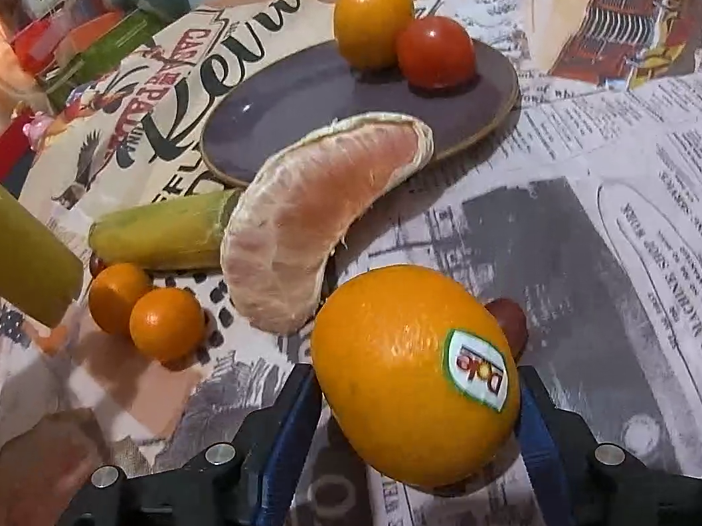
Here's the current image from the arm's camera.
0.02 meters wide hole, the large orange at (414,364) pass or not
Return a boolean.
false
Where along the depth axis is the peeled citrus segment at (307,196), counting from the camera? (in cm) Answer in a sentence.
Looking through the camera, the peeled citrus segment at (307,196) is about 15.0 centimeters away.
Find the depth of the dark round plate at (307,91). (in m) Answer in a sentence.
The depth of the dark round plate at (307,91) is 0.260 meters.
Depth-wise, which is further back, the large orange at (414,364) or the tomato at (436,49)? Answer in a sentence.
Of the two, the large orange at (414,364) and the tomato at (436,49), the farther is the tomato.
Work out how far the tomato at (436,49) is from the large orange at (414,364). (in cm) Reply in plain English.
Straight-line distance, the tomato at (436,49) to the large orange at (414,364): 19.6 centimeters.
